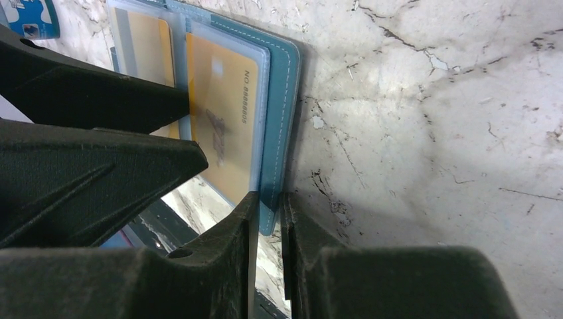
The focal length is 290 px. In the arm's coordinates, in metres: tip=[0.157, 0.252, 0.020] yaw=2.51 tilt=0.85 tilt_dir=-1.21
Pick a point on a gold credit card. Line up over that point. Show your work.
Gold credit card: pixel (222, 70)
Going straight down, the gripper lands at: (270, 196)
Gap right in the picture ≈ -0.028 m
Gap up in the picture ≈ 0.062 m
Picture right, in the arm's axes = (cos(yaw), sin(yaw)) = (cos(2.51), sin(2.51)) = (-0.807, 0.590)
Picture up, in the arm's axes = (-sin(yaw), cos(yaw)) = (-0.590, -0.807)
Move = gap right × picture right + gap up × picture up = -0.028 × (-0.807, 0.590) + 0.062 × (-0.590, -0.807) = (-0.014, -0.067) m
Target = tip + move = (0.157, 0.252) + (-0.014, -0.067) = (0.143, 0.185) m
Distance to move = √((-0.014)² + (-0.067)²) = 0.068 m
Lined up to begin with (within 0.02 m)? 0.068 ≥ 0.02, so no
